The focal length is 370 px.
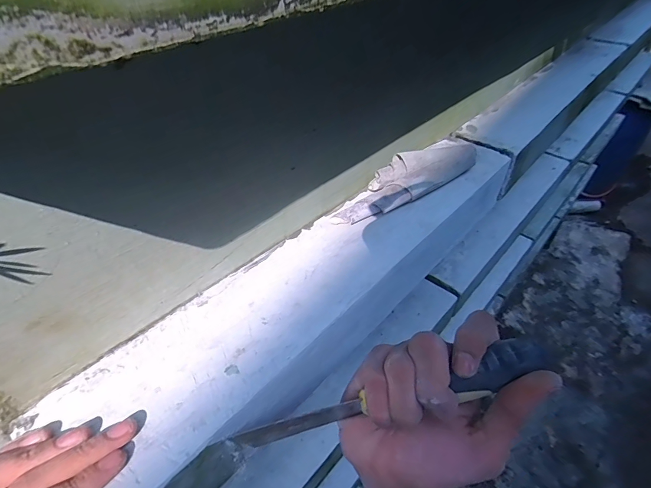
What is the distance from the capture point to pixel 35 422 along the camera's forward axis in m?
0.22

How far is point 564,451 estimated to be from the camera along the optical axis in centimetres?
143.1

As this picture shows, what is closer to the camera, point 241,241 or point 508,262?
point 241,241

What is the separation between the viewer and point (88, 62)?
8.8cm

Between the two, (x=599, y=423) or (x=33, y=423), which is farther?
(x=599, y=423)

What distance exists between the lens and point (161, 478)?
20.3cm

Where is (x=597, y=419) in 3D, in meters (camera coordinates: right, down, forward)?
(1.108, 0.716, 1.498)

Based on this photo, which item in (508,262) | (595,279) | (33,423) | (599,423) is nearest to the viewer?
(33,423)

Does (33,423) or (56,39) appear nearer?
(56,39)

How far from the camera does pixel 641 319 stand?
181.5 centimetres

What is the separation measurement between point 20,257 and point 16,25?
0.488ft

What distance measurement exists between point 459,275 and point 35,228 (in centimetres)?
64.7

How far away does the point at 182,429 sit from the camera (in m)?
0.22

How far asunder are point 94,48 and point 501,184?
1.609 feet

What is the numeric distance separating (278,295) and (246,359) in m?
0.06

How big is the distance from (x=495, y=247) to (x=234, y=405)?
69.3cm

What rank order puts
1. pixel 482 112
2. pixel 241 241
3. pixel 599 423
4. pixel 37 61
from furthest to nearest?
pixel 599 423 > pixel 482 112 > pixel 241 241 > pixel 37 61

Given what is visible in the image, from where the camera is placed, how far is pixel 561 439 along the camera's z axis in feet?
4.79

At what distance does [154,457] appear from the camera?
20.9 cm

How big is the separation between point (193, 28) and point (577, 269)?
2.51 m

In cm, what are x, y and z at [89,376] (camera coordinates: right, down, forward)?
(-15.5, 8.7, 24.3)

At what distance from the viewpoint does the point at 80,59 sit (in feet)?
0.28

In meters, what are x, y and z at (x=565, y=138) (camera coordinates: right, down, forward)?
(0.664, -0.293, 1.019)
